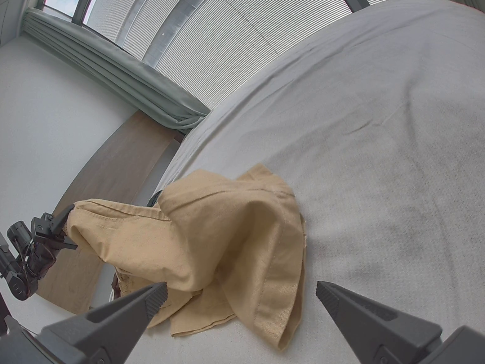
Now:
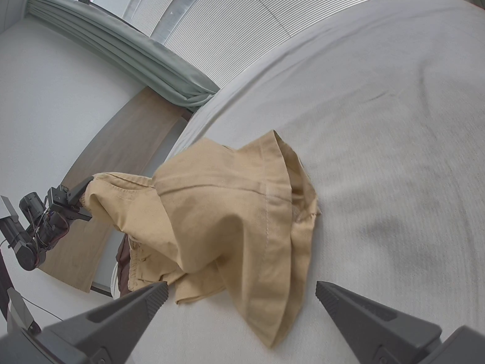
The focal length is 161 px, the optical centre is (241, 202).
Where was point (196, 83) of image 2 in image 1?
[187, 106]
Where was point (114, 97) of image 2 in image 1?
[107, 121]
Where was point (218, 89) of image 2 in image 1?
[209, 111]
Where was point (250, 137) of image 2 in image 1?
[237, 169]
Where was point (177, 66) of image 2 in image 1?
[168, 89]
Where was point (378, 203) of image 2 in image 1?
[360, 249]
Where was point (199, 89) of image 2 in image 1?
[190, 112]
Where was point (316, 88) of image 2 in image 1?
[300, 117]
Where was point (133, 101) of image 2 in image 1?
[126, 125]
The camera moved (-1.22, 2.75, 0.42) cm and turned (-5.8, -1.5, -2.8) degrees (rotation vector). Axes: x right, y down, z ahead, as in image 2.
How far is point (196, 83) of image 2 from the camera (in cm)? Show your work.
In image 1: (187, 106)
Lens distortion: too large to triangulate
Estimated depth: about 102.5 cm
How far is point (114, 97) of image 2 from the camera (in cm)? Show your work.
In image 1: (107, 121)
Lens distortion: too large to triangulate
Estimated depth: about 85.6 cm
